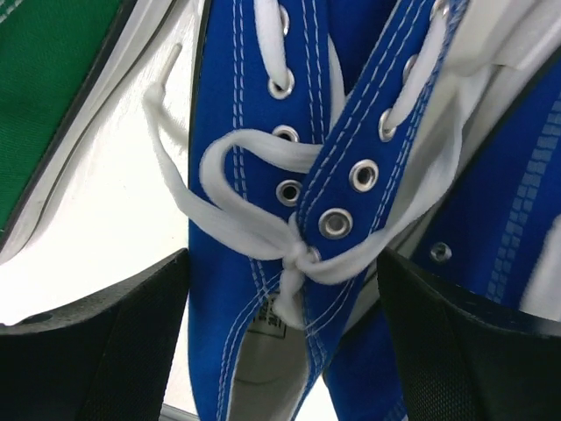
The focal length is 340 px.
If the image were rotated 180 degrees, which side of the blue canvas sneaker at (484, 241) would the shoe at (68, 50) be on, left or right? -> Right
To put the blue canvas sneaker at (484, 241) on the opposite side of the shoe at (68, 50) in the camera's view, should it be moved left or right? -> Left
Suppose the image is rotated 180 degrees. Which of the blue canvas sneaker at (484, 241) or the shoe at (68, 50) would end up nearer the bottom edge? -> The shoe
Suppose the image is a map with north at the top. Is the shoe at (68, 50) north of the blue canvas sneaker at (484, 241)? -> Yes
